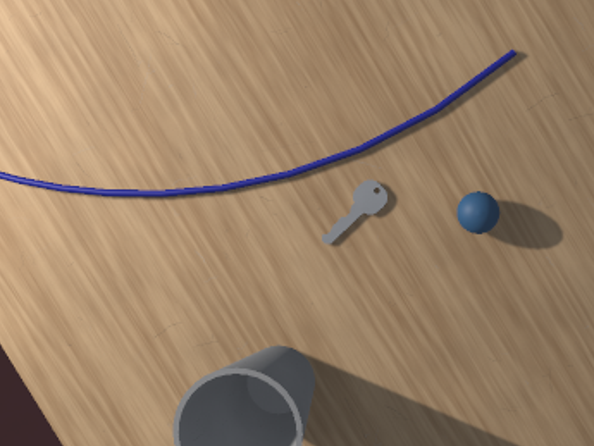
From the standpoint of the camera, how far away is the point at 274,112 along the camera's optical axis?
0.42 metres

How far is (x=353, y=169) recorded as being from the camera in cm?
40.7

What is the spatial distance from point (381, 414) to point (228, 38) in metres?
0.26

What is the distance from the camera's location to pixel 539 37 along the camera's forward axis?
0.38m

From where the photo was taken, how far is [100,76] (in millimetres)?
439

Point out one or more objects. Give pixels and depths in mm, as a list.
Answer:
- cup (247, 421): 401 mm
- key (360, 205): 404 mm
- ball (477, 212): 366 mm

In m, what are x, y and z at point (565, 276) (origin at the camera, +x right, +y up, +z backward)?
(0.171, -0.034, -0.382)

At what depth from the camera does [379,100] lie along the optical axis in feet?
1.32

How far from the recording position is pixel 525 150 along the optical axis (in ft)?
1.26

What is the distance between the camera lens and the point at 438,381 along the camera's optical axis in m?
0.40

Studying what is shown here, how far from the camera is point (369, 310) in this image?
40.9 centimetres

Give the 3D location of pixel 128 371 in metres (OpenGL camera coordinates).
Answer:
(-0.111, -0.099, -0.443)
